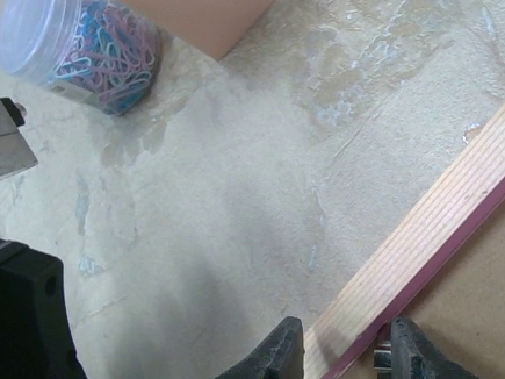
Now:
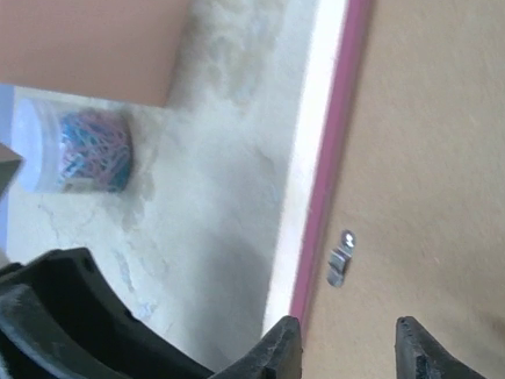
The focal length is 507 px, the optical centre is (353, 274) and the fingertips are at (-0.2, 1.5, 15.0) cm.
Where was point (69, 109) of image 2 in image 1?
out of view
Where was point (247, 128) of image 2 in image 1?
[313, 160]
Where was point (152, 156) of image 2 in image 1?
[176, 105]
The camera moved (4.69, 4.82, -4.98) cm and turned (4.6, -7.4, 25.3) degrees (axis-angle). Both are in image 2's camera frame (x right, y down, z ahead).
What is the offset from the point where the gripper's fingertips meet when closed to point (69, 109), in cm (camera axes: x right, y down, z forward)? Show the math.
Same point in image 1: out of view, so can't triangulate
Depth: about 31.2 cm
Right of the camera: about -17.7 cm
Down from the camera: about -10.3 cm
Offset = (right, down, depth) - fingertips = (-17.7, -10.3, 31.2) - (-0.2, 1.5, 15.0) = (-17.5, -11.8, 16.2) cm
If I closed now, would that point be between the fingertips? no
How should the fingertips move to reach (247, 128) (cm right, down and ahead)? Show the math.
Same point in image 1: (313, 160)
Lens distortion: small
With the camera's turn undone = (313, 160) rotated by (-4.6, 7.4, -25.3) degrees = (341, 215)
Disparity in x = 341 - 247 = 94 px
Pixels from centre = 341 - 353 = -12 px
Depth = (focal length * move right - pixels from centre * move ahead) / disparity = (507 * 4.69 - (-12) * (-4.98)) / 94 = (2377.83 - 59.76) / 94 = 2318.07 / 94 = 24.7 cm
Right of the camera = (x - centre x) * depth / focal length = (247 - 353) * 24.7 / 507 = -5.2 cm
Down from the camera = (y - centre y) * depth / focal length = (128 - 274) * 24.7 / 507 = -7.1 cm
Offset = (right, down, depth) - fingertips = (-5.2, -7.1, 24.7) - (-0.2, 1.5, 15.0) = (-5.0, -8.6, 9.7) cm
If I closed now, would that point be between the fingertips? no
